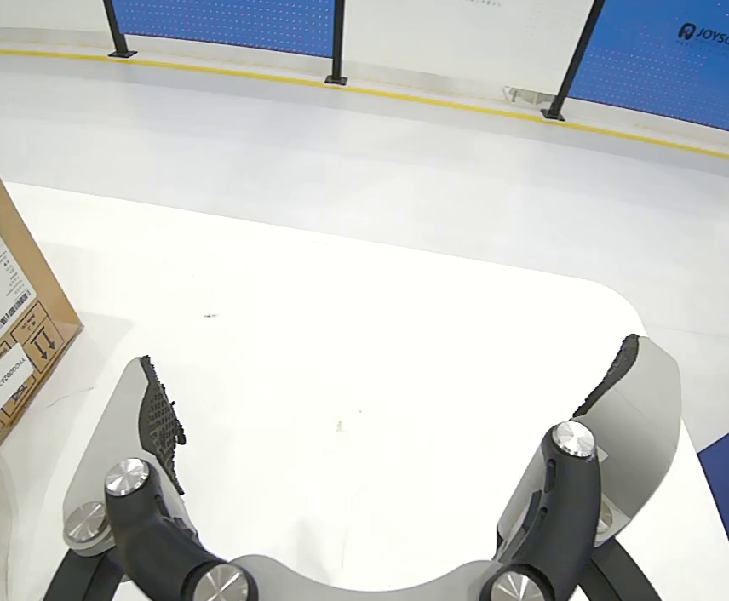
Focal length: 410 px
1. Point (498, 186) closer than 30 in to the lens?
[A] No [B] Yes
A
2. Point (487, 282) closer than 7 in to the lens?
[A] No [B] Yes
A
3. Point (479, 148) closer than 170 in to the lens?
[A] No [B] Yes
B
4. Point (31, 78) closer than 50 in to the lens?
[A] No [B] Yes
A
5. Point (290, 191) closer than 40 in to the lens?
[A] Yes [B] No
B
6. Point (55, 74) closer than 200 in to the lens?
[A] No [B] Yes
B
